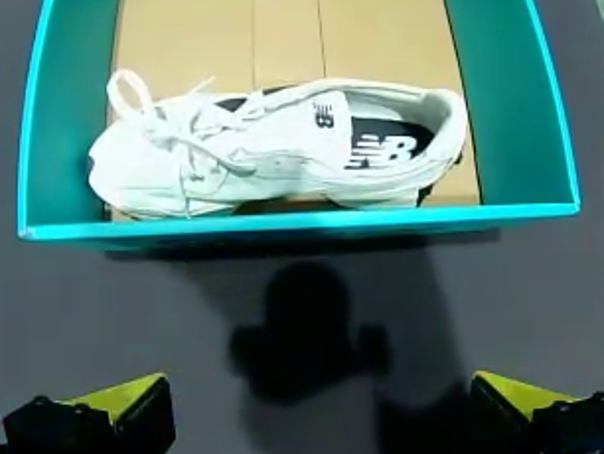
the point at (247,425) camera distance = 0.345 m.
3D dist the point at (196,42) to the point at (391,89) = 0.205 m.
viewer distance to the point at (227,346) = 0.351 m.
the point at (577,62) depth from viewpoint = 0.415 m.
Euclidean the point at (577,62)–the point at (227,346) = 0.520 m.
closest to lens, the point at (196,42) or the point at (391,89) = The point at (391,89).
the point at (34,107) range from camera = 0.224 m.
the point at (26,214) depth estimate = 0.215 m.
